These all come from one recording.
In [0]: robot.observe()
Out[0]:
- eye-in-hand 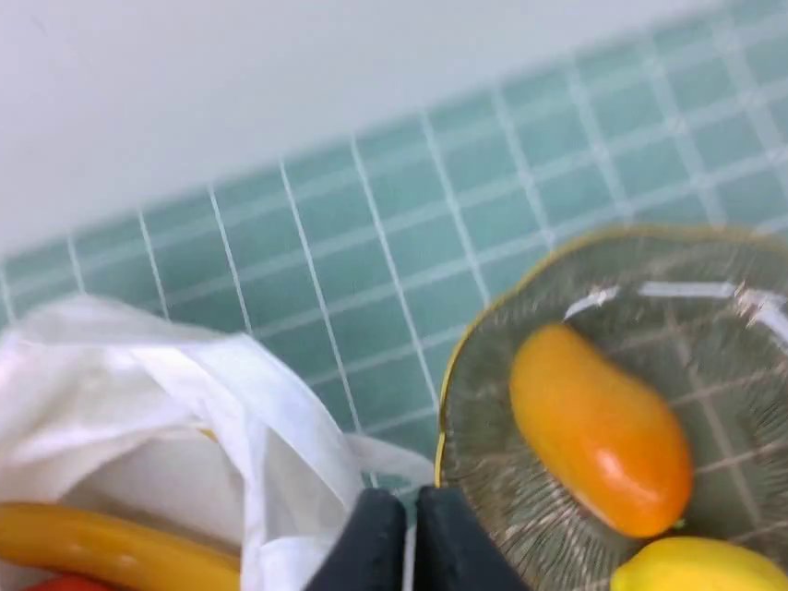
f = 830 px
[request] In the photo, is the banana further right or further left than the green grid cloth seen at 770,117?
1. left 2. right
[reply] 1
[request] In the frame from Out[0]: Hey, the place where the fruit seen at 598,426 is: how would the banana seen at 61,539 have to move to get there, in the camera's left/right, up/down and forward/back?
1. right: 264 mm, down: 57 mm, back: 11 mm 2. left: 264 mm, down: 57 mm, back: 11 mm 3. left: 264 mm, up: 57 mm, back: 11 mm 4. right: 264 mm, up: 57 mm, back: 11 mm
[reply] 4
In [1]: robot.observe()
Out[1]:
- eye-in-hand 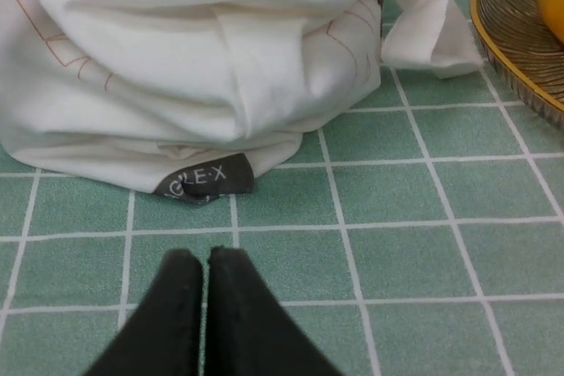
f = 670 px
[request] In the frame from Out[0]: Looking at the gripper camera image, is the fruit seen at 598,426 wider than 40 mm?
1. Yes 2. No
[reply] 1
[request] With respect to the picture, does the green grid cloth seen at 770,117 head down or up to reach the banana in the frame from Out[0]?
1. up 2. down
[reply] 2
